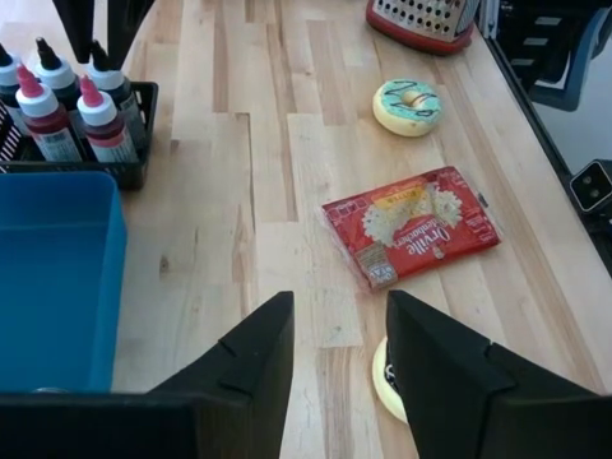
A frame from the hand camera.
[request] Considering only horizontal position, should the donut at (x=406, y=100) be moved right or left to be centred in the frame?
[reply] Left.
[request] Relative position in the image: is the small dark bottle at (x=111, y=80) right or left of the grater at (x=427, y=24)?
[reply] Left.
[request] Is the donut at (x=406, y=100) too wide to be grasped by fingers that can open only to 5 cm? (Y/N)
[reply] Y.
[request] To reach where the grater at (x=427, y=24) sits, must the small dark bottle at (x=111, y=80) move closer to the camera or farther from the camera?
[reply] Farther.
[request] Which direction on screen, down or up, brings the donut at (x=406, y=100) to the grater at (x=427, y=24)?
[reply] Up.
